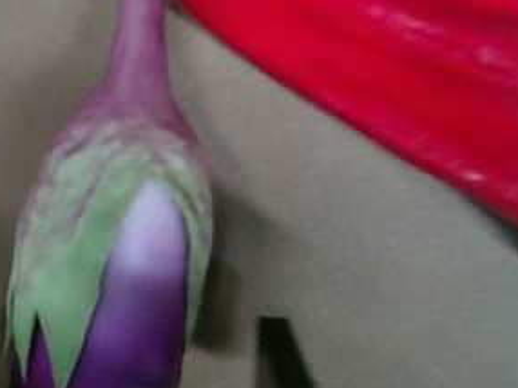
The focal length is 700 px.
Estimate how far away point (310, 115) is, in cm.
14.9
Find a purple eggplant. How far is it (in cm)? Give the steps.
Position in the image: (111, 254)
Opposite edges: (17, 248), (203, 275)
Size in pixels = √((203 - 17)² + (275 - 248)²) = 188 px
True size ≈ 3.4 cm
Depth = focal length · true size / size in pixels = 700 · 3.4 / 188 = 12.7 cm
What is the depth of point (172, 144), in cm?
12.2
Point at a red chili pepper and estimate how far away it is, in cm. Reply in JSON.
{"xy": [473, 78], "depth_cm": 12.0}
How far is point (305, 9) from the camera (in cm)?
12.5
